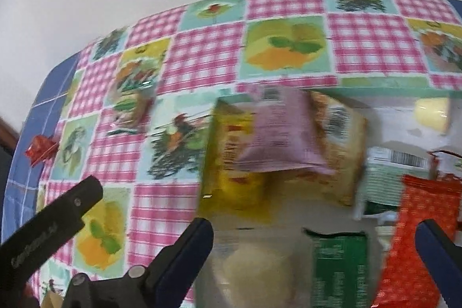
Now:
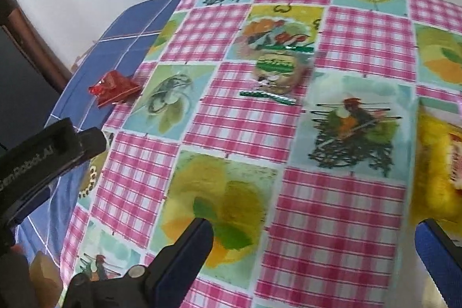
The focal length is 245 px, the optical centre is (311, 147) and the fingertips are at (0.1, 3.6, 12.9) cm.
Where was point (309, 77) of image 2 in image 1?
[152, 106]
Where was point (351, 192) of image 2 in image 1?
[175, 196]
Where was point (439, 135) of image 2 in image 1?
[223, 129]
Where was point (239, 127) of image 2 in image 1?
[110, 160]
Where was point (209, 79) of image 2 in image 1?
[95, 126]
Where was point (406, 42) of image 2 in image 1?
[234, 45]
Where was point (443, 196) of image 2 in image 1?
[222, 187]
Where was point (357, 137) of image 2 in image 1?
[181, 148]
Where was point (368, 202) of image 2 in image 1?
[186, 202]
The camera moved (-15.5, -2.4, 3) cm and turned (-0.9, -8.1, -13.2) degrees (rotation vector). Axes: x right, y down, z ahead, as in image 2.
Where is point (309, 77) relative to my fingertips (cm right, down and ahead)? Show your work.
In image 1: (152, 106)
Lens distortion: too large to triangulate
Depth ≈ 27.5 cm
Right of the camera ≈ -0.2 cm
Down from the camera ≈ -8.1 cm
From the fingertips = (right, down, depth) - fingertips = (-0.2, -8.1, 27.5) - (0.1, 3.6, 12.9) = (-0.3, -11.7, 14.6) cm
If I closed now, would that point be between the fingertips? no
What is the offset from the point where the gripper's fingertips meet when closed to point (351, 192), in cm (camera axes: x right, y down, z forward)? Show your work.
In image 1: (175, 196)
Lens distortion: too large to triangulate
Depth ≈ 21.6 cm
Right of the camera = (x - centre x) * depth / focal length = (351 - 311) * 21.6 / 245 = 3.5 cm
Down from the camera = (y - centre y) * depth / focal length = (192 - 147) * 21.6 / 245 = 4.0 cm
From the fingertips = (right, down, depth) - fingertips = (3.5, 4.0, 21.6) - (0.1, 3.6, 12.9) = (3.4, 0.4, 8.7) cm
If I closed now, would that point be between the fingertips? no
